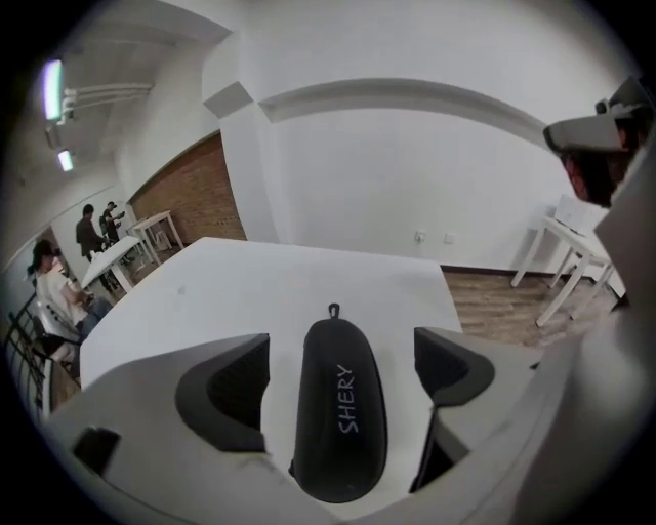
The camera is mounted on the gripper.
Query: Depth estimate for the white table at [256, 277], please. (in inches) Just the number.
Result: 11.1
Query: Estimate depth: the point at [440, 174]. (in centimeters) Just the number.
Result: 81.8
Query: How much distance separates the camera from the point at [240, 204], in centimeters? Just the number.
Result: 107.1
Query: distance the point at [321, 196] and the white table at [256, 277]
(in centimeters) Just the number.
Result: 96.2
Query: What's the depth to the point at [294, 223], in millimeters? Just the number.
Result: 1263
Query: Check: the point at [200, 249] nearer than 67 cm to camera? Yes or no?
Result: yes
